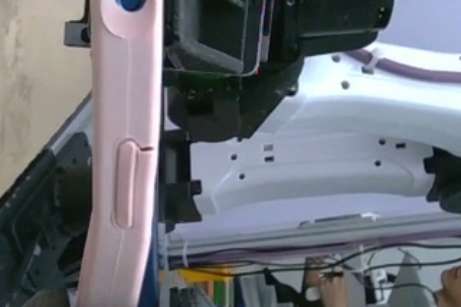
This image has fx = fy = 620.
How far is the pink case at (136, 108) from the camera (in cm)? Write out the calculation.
Physical size: about 1.2 cm
Opposite edges: (94, 107), (160, 109)
Size in the image = sqrt((160 - 94)^2 + (109 - 107)^2) = 66 px
Distance = focal length * physical size / size in the image = 620 * 1.2 / 66 = 11.3 cm
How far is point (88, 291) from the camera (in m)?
0.124
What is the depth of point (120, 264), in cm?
12.2
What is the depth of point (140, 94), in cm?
11.2
